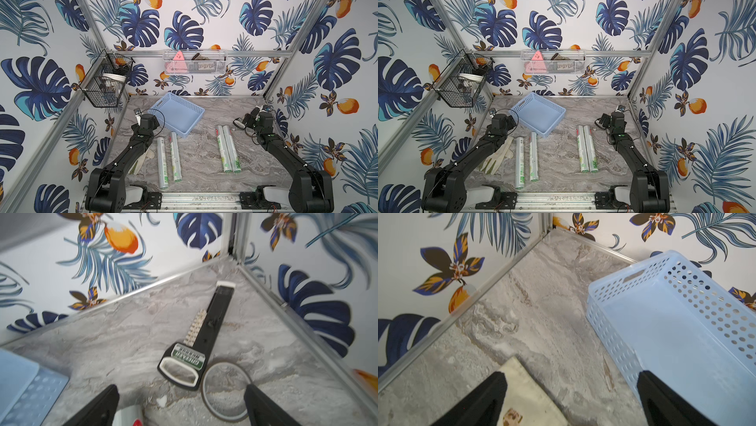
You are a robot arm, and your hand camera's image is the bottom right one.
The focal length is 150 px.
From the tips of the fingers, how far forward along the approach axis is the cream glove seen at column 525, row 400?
Around 66 mm to go.

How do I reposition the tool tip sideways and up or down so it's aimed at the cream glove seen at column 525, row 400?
The move is 70 mm left and 135 mm down.

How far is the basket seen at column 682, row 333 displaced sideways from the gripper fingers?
About 242 mm right.

